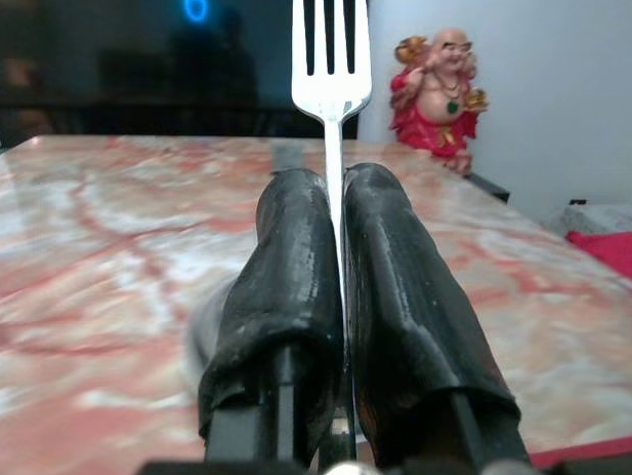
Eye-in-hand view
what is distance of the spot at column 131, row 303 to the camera ~38.0 cm
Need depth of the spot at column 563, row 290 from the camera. ~45.5 cm
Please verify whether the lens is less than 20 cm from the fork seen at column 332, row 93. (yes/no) yes
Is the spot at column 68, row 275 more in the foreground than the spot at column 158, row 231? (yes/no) yes
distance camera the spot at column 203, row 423 ~7.0 cm
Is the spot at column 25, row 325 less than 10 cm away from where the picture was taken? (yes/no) no
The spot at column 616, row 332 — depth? ~39.0 cm
